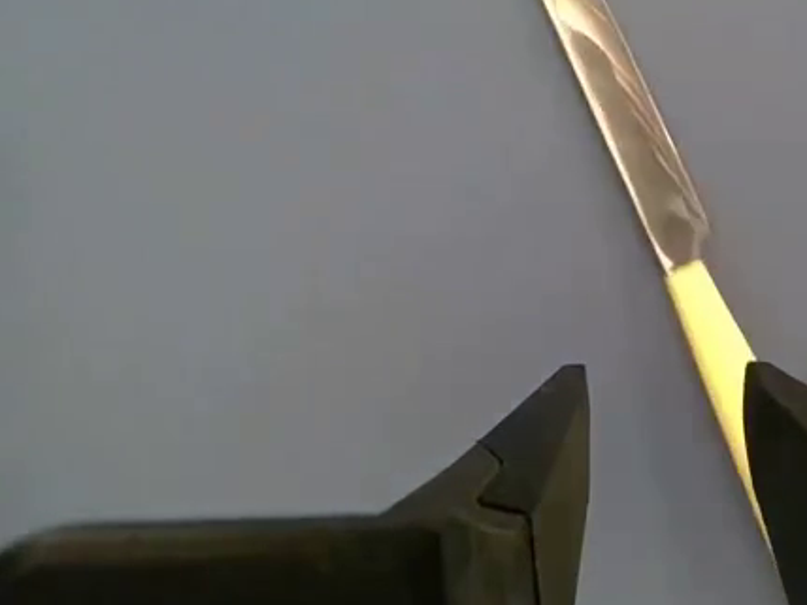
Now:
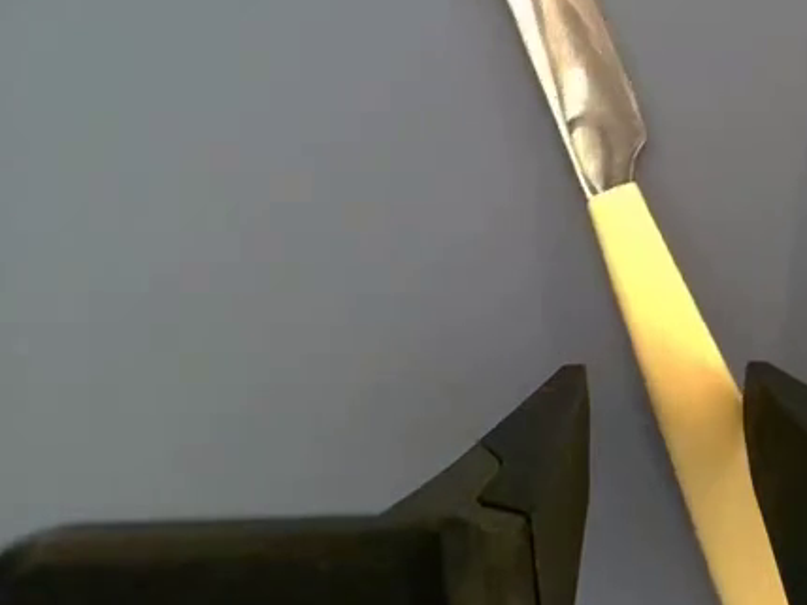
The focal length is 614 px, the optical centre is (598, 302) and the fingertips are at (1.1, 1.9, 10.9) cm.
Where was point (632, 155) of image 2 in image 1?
[699, 241]
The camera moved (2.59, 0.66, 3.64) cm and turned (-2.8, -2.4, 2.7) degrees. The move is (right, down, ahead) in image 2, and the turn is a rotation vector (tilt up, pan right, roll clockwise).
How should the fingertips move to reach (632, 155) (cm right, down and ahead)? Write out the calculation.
Match in image 1: (699, 241)
Lens distortion: small
Corrected for the turn = (699, 241) rotated by (2.8, 2.4, -2.7) degrees = (723, 205)
Disparity in x = 723 - 632 = 91 px
Pixels from centre = 723 - 598 = 125 px
Depth = (focal length * move right - pixels from centre * move ahead) / disparity = (614 * 2.59 - 125 * 3.64) / 91 = (1590.26 - 455) / 91 = 1135.26 / 91 = 12.5 cm
Right of the camera = (x - centre x) * depth / focal length = (632 - 598) * 12.5 / 614 = 0.7 cm
Down from the camera = (y - centre y) * depth / focal length = (155 - 302) * 12.5 / 614 = -3.0 cm
From the fingertips = (right, down, depth) - fingertips = (0.7, -3.0, 12.5) - (1.1, 1.9, 10.9) = (-0.4, -4.9, 1.6) cm
Would closing now pinch that exact spot? no
